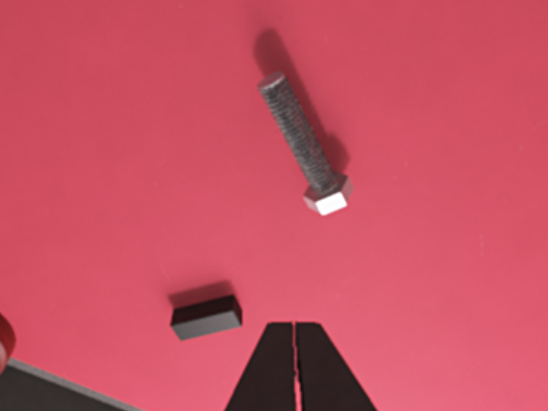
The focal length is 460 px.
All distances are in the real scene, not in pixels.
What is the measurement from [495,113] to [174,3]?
17.9 centimetres

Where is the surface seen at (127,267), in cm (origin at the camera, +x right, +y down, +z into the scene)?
(-10.0, 4.2, 31.2)

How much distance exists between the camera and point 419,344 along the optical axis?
366 mm

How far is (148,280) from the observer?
12.59 inches

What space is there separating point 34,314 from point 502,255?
0.336 m

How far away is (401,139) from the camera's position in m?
0.264

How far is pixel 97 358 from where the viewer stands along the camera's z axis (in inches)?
14.38

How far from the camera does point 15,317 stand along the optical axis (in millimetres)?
337

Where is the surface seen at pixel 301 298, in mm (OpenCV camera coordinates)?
(20, 68, 333)

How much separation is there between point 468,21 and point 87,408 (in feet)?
5.867

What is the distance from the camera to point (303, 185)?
11.00 inches

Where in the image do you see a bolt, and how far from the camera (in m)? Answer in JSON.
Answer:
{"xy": [304, 146], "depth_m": 0.244}

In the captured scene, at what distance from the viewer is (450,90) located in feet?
0.815

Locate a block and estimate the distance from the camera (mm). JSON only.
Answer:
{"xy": [207, 317], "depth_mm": 318}

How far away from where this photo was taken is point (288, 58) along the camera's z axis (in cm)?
23.7
